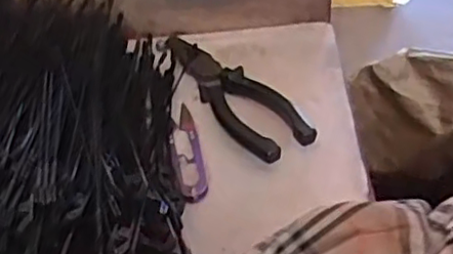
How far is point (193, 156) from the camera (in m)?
0.468
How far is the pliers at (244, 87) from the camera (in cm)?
50.7
